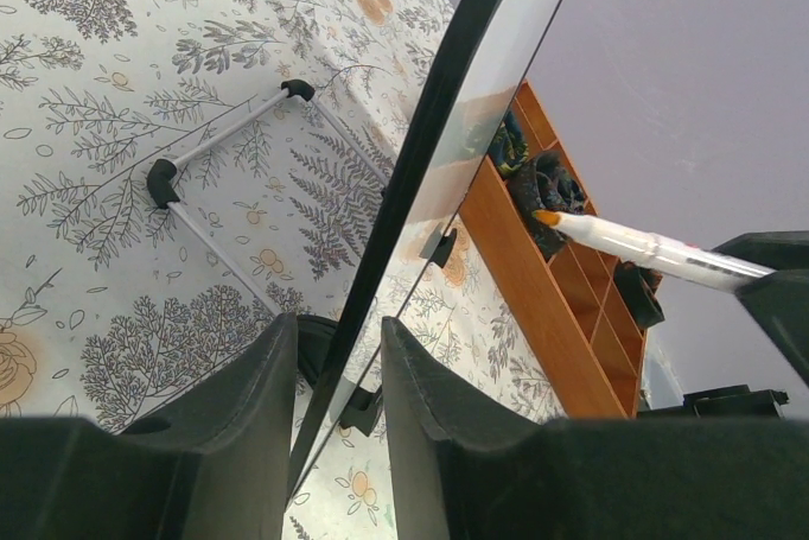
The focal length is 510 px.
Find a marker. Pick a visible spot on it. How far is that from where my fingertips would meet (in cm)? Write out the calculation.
Where the fingertips would meet: at (341, 325), depth ≈ 14.9 cm
Marker: at (711, 270), depth ≈ 14.1 cm
Ahead = object depth − fingertip depth = 14.1 − 14.9 = -0.8 cm
Right of the fingertips ≈ 10.3 cm
Down from the fingertips ≈ -1.6 cm
Total distance = √(ahead² + right² + down²) = √((-0.8)² + 10.3² + (-1.6)²) = 10.5 cm
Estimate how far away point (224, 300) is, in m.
0.252
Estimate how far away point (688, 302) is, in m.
0.770
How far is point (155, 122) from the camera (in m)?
0.261
